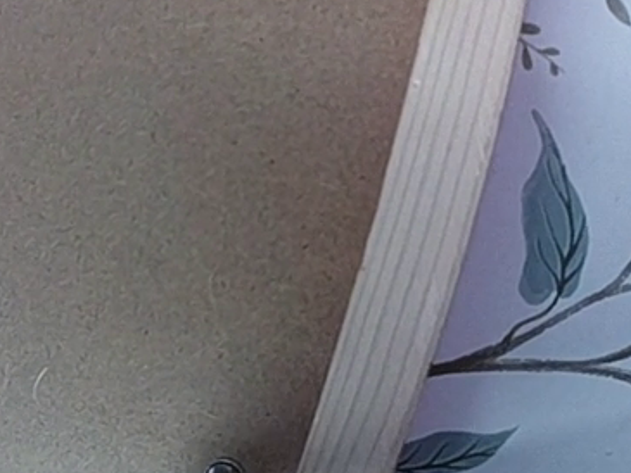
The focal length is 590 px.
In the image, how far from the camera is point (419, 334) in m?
0.092

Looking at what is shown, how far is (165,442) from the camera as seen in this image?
10.9cm

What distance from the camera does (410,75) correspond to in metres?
0.101

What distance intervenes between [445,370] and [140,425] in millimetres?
60

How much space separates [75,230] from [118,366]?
30 mm

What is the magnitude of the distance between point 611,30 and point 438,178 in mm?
45

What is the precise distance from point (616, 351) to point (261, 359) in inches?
2.52

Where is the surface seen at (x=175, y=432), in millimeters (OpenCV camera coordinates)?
(-27, 38, 108)

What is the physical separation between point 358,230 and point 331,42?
35mm

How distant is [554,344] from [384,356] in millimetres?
31

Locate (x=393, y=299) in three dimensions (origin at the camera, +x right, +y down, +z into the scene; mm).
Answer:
(12, 10, 93)

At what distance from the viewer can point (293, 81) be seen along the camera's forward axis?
0.347 ft

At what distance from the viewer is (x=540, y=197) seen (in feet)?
0.323

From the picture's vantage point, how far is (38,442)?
116 millimetres

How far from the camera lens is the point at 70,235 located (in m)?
0.115

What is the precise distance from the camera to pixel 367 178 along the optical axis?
0.335 ft

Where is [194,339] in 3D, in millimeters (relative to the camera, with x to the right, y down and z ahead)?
(-23, 19, 108)

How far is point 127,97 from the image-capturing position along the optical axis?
0.113 metres
